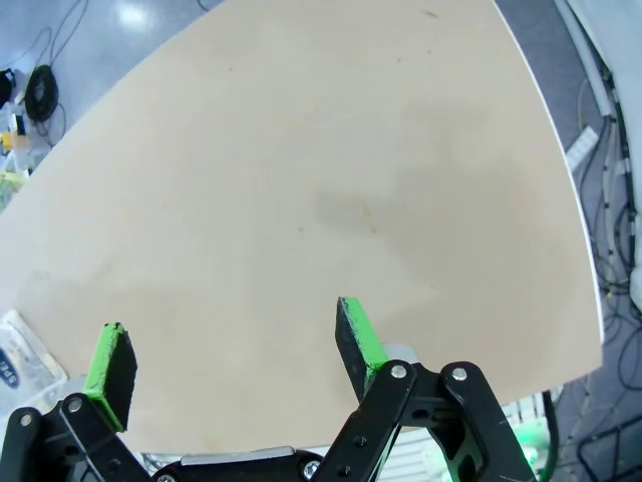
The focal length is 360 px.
**Question:** Out of the surface at (x=452, y=407) and the surface at (x=358, y=467), which is closer in?
**Answer:** the surface at (x=358, y=467)

**Question:** How far off is the surface at (x=340, y=455) from whoever took this picture? Measure in cm.
**Answer:** The surface at (x=340, y=455) sits about 7.1 cm away.

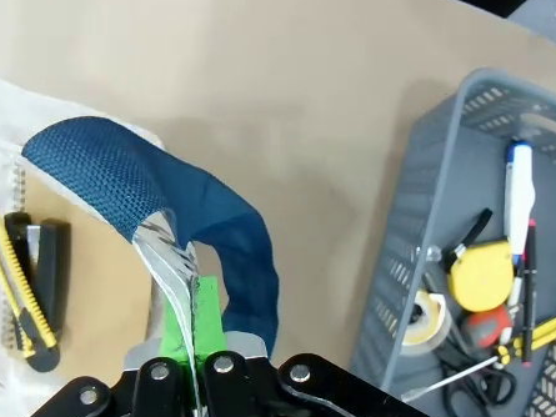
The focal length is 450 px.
**Question:** Out of the surface at (x=74, y=353) and the surface at (x=546, y=14), which is closer in?
**Answer:** the surface at (x=74, y=353)

**Question:** How far off is the surface at (x=306, y=24) from whoever took this picture? Measure in cm.
**Answer:** The surface at (x=306, y=24) sits about 31.4 cm away.

